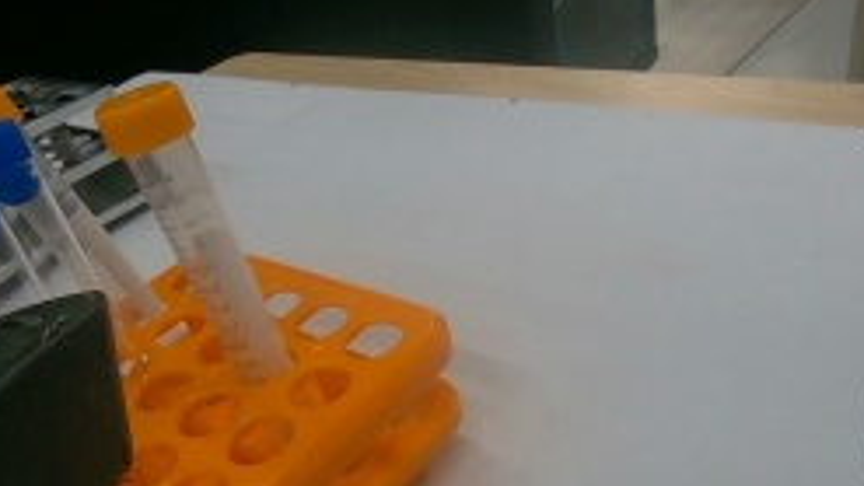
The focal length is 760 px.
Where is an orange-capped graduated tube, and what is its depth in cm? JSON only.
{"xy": [141, 120], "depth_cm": 17.4}
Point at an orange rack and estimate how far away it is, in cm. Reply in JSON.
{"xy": [278, 463], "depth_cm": 18.9}
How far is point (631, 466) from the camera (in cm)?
22.7
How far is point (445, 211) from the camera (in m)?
0.38
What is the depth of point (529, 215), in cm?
35.7
